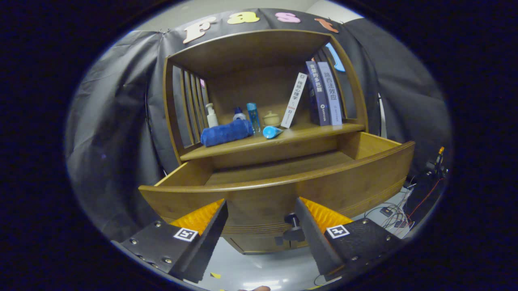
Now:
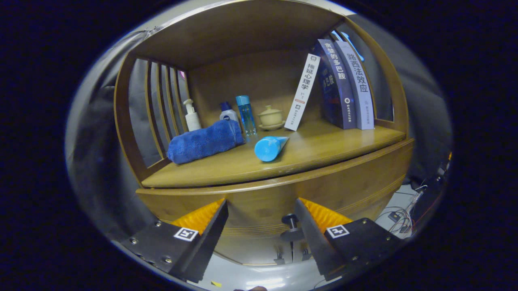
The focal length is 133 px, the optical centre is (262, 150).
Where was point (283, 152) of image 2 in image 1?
[278, 136]
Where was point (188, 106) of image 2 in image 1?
[209, 108]
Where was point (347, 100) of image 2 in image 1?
[322, 106]
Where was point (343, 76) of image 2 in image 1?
[320, 90]
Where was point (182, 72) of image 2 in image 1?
[203, 81]
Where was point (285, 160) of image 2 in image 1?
[278, 138]
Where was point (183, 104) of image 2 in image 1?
[206, 106]
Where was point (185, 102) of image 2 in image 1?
[207, 105]
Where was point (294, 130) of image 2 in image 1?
[287, 127]
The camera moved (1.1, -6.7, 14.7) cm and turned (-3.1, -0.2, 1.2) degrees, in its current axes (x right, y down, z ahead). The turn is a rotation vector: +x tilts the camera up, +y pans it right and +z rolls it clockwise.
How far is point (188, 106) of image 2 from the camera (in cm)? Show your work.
Same point in image 1: (209, 108)
Lens distortion: too large to triangulate
Depth ≈ 37.3 cm
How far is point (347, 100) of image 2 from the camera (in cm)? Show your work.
Same point in image 1: (322, 106)
Lens distortion: too large to triangulate
Depth ≈ 22.6 cm
